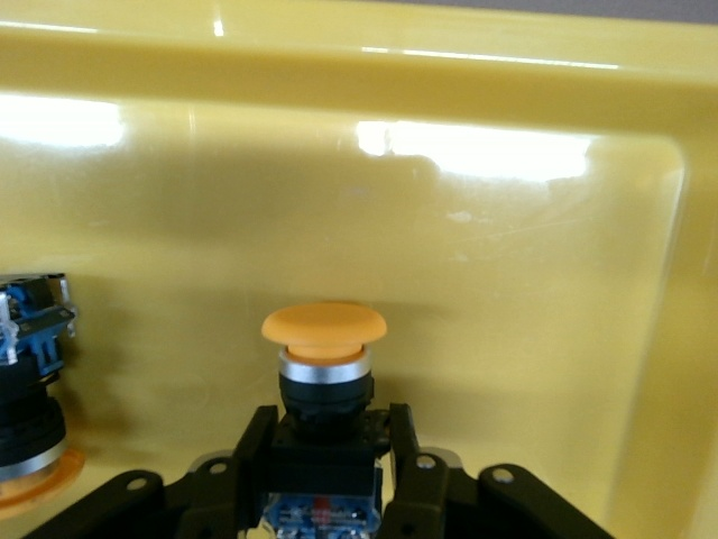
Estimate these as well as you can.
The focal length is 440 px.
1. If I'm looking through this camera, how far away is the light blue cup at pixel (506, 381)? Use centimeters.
Not in frame.
2. what depth is the yellow button at pixel (324, 371) at
Use centimeters.
12.8 centimeters.
